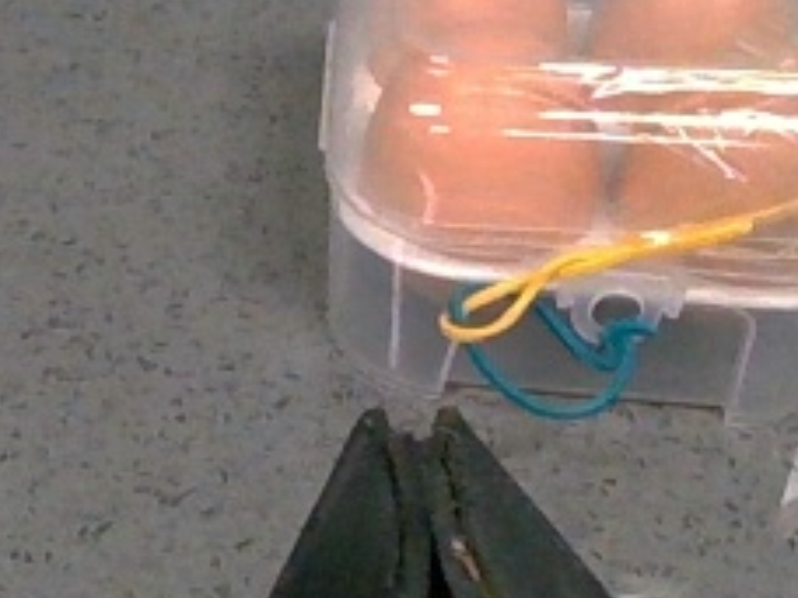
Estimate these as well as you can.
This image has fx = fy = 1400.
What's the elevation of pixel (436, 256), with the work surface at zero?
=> approximately 0.030 metres
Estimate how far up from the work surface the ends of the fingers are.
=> approximately 0.102 metres
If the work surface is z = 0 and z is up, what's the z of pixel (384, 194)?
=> approximately 0.040 metres
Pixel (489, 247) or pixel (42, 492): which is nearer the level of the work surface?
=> pixel (42, 492)
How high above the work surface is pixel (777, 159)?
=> approximately 0.055 metres
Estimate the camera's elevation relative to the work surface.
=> approximately 0.177 metres
